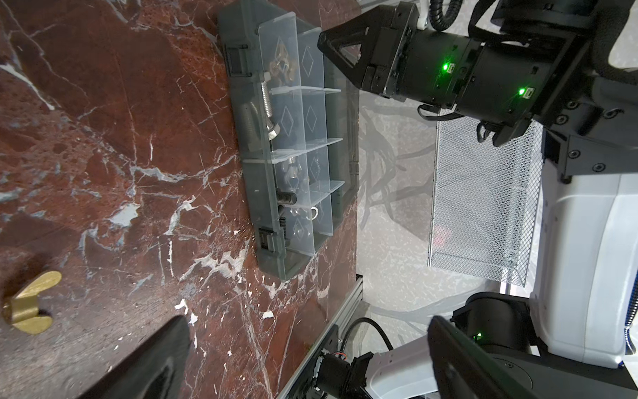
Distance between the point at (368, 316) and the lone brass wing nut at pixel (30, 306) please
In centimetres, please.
About 73 cm apart.
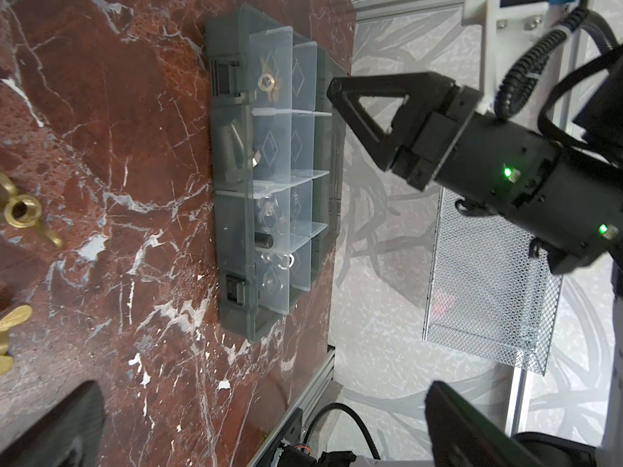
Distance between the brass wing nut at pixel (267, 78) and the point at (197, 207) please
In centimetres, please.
About 14 cm apart.
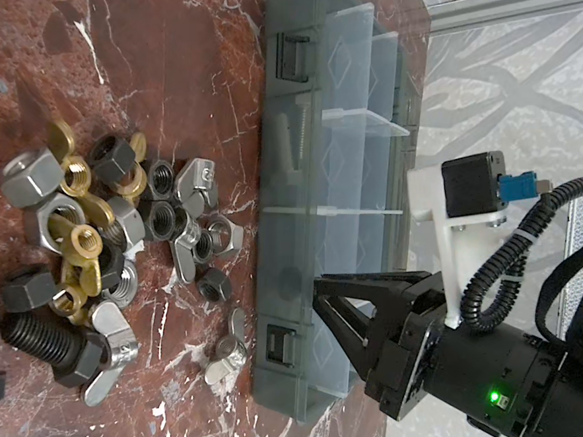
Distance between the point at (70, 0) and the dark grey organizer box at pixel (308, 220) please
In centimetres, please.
About 19 cm apart.
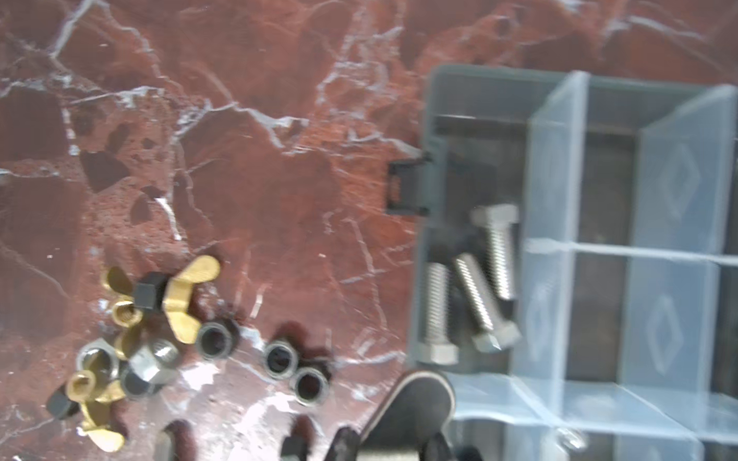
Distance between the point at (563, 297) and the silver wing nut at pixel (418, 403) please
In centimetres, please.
About 9 cm apart.
